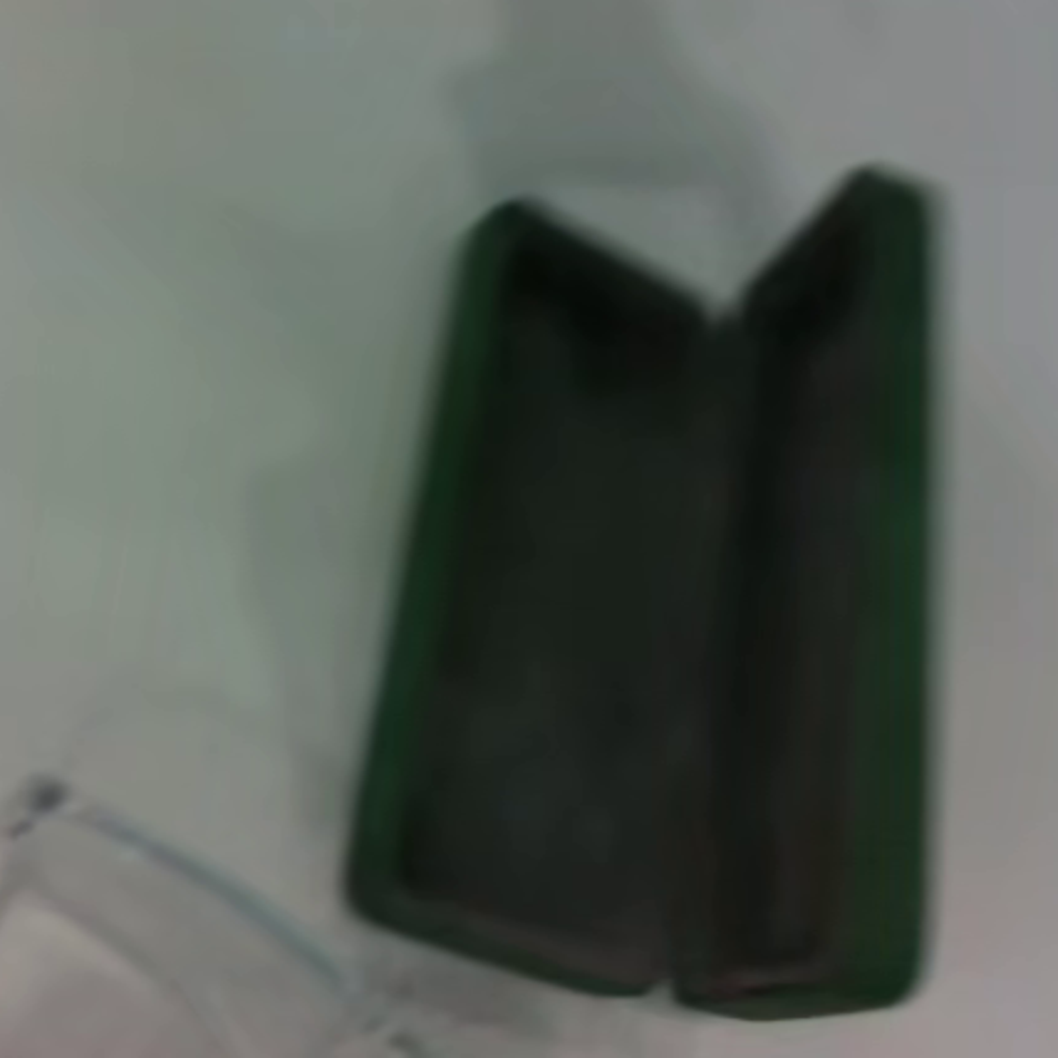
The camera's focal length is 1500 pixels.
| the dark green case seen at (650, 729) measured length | 6 in |
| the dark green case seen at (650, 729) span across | 4 in |
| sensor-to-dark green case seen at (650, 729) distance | 13 in |
